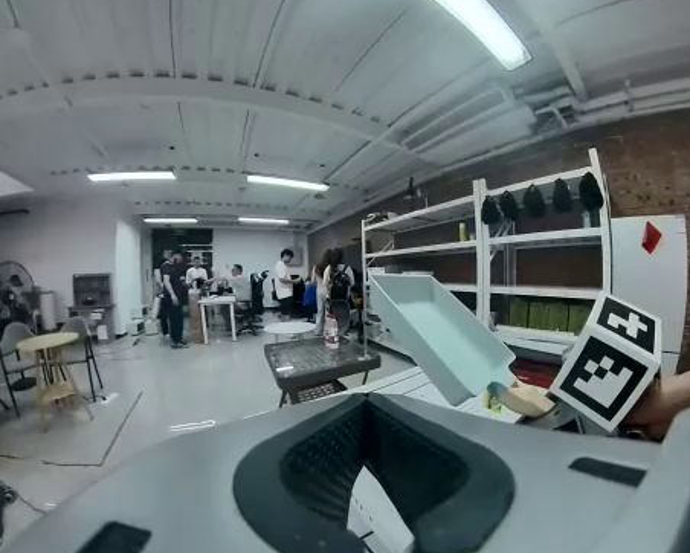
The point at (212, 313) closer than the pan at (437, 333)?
no

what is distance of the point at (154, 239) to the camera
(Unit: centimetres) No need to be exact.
It's about 521 cm away.

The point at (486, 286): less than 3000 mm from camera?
yes

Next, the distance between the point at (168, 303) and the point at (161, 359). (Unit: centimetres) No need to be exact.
It's about 102 cm.

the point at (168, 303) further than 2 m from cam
yes

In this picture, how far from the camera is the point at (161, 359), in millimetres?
Maybe 2884 mm.

